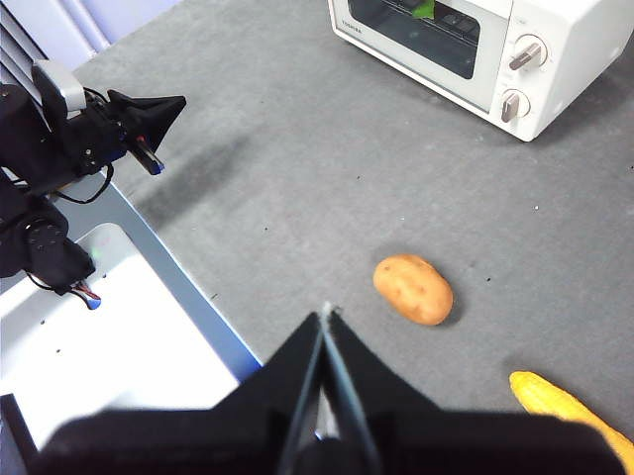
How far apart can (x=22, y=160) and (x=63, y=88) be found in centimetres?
8.2

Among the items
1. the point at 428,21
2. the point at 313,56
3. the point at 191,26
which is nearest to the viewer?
the point at 428,21

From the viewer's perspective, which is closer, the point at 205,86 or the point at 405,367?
the point at 405,367

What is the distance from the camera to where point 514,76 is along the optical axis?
0.51 m

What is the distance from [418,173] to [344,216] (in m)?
0.12

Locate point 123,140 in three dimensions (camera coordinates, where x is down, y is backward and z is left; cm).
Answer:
(-11.1, -51.7, 23.2)

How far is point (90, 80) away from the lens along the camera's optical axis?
78.6 centimetres

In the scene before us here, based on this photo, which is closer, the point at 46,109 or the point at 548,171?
the point at 46,109

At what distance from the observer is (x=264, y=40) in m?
0.77

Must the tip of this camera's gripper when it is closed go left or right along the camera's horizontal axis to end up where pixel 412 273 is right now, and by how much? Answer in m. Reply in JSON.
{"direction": "right", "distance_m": 0.093}

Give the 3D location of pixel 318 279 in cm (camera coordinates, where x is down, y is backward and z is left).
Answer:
(5.3, -54.5, 0.8)

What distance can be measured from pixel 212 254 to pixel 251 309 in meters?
0.10

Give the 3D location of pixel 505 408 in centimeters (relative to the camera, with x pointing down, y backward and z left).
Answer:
(17.2, -44.9, -18.1)

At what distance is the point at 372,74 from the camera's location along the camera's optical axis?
69.7 cm

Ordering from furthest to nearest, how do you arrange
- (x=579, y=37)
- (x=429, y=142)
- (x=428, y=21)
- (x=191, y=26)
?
(x=191, y=26), (x=429, y=142), (x=428, y=21), (x=579, y=37)

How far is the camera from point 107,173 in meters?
0.62

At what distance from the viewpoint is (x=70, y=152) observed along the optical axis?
47.4 cm

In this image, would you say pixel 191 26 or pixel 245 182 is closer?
pixel 245 182

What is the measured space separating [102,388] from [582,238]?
1.908 ft

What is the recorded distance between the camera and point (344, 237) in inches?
22.33

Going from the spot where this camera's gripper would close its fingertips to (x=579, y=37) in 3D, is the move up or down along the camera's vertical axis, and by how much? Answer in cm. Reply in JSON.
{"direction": "up", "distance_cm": 22.4}

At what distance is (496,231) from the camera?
21.32 inches

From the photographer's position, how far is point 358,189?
23.60 inches

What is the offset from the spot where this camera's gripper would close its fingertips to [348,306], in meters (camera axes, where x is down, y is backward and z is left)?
(0.057, -0.390, -0.027)

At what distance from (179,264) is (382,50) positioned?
1.392 feet

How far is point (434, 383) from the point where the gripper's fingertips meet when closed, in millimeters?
377

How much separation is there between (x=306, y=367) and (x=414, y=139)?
1.874ft
